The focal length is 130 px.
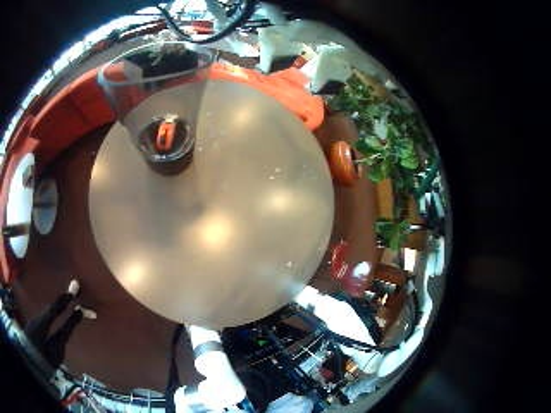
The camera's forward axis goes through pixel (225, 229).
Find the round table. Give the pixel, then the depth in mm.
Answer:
(216,224), 331 mm

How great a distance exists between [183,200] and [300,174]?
1.376 ft

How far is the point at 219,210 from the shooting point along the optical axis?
1.083 ft

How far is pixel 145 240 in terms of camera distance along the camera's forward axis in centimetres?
27.9

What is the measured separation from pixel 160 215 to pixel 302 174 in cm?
49.2

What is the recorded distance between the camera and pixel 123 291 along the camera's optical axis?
2.988ft

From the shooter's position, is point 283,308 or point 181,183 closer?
point 181,183

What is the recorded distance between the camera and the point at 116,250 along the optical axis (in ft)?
0.842

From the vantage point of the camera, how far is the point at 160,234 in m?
0.291

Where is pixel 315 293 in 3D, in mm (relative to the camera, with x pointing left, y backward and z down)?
(-395, -439, 275)

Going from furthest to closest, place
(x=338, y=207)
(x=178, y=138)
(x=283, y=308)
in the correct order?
(x=338, y=207)
(x=283, y=308)
(x=178, y=138)

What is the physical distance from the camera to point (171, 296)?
0.307 meters

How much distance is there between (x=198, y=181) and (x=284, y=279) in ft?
1.415

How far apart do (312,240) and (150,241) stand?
1.831ft

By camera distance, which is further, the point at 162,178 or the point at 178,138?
the point at 162,178

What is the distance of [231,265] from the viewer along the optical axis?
353 mm

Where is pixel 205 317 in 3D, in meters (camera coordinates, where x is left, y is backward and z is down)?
(0.054, -0.342, 0.269)

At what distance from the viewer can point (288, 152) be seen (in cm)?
38.8
